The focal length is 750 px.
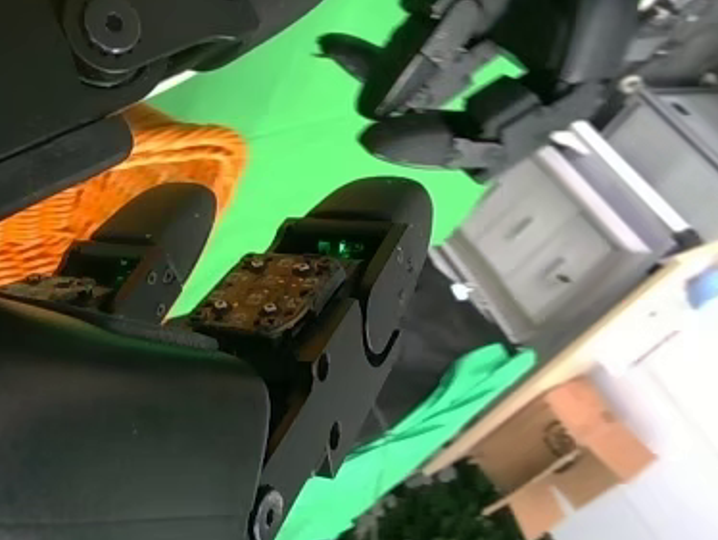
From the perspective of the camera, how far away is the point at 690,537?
8.215ft

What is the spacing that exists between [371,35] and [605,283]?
182.6 centimetres

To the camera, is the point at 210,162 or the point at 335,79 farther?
the point at 335,79

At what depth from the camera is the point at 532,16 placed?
12.80 inches

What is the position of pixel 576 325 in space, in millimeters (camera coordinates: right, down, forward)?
(624, 156, 2262)

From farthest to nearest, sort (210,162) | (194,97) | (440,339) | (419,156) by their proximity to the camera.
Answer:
(440,339) > (194,97) > (210,162) > (419,156)

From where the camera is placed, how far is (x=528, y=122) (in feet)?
1.04

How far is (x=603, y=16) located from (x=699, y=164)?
7.384ft

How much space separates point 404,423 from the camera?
46.62 inches

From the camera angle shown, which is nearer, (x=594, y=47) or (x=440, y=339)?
(x=594, y=47)

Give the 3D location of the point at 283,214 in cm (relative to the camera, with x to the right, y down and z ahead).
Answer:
(-6.4, -4.7, 61.9)

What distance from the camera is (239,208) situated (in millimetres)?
573

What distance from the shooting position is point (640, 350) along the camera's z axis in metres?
2.37

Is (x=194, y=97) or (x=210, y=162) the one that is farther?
(x=194, y=97)

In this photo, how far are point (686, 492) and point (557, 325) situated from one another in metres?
0.69

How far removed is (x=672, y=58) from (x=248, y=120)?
2498 mm

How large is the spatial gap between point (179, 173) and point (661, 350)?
228.8 centimetres

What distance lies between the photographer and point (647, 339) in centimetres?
232.5

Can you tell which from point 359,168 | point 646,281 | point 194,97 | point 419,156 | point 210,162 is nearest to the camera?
point 419,156

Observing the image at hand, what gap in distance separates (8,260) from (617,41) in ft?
1.12

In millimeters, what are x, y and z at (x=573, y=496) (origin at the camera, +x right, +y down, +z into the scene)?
(702, 748, 2636)

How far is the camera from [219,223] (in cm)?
57.5

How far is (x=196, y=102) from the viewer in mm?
446
